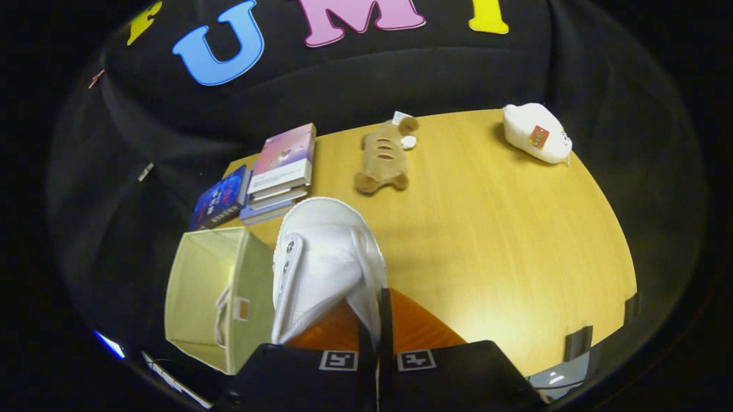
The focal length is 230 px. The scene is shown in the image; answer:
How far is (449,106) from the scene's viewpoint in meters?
0.665

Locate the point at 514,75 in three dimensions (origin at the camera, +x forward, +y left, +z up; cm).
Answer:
(53.2, -50.6, 51.9)

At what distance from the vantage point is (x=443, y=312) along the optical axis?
0.314m

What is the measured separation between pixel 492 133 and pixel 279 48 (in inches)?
26.64

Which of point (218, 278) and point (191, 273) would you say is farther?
point (218, 278)

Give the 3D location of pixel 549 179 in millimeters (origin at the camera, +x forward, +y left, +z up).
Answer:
(397, -422, 68)

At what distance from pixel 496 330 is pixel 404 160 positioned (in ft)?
1.402

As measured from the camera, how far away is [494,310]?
0.291 metres

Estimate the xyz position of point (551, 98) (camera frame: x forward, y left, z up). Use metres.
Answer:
(0.575, -0.737, 0.495)

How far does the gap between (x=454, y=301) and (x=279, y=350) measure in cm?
33.2

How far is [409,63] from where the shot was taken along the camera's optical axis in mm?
534

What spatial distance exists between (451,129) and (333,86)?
15.13 inches

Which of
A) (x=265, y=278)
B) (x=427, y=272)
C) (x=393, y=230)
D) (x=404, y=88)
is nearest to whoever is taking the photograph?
(x=265, y=278)

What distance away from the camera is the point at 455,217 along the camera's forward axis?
0.414m

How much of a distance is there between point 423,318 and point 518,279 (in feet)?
1.058

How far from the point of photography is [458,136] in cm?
55.1

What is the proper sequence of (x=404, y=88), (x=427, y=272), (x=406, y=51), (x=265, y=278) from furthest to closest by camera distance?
(x=404, y=88) → (x=406, y=51) → (x=427, y=272) → (x=265, y=278)

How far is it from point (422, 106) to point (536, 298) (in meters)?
0.696

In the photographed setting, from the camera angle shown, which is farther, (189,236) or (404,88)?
(404,88)

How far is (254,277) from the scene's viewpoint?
291 mm

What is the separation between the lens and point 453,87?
0.599 metres

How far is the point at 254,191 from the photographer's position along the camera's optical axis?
0.472 m

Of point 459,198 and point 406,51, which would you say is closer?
point 459,198
